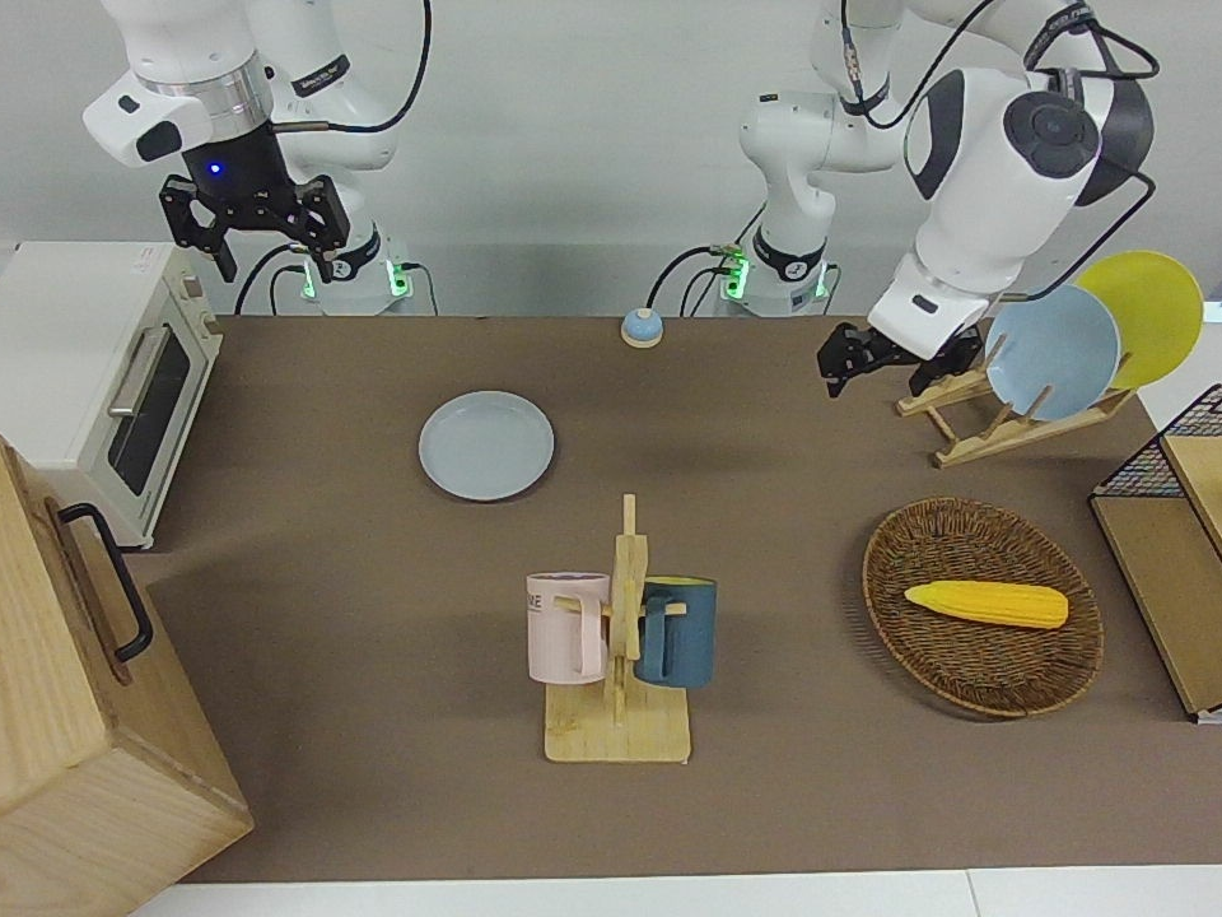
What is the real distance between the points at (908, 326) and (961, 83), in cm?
19.5
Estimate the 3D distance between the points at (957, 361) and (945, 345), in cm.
8.0
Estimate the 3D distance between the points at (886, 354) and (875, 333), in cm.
2.8
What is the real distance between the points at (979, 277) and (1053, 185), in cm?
9.4
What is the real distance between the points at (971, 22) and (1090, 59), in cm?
13.0
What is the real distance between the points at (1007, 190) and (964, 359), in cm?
26.0
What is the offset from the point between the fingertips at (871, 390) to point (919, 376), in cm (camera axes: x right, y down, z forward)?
4.6, -1.4, -1.7
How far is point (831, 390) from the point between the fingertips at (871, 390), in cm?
5.2
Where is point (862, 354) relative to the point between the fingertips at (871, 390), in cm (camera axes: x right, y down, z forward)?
-3.0, -3.2, -5.5
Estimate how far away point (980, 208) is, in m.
0.59
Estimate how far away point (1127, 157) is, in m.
0.62
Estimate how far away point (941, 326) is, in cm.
65.4
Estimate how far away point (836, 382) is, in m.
0.83
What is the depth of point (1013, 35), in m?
0.73
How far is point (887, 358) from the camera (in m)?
0.77
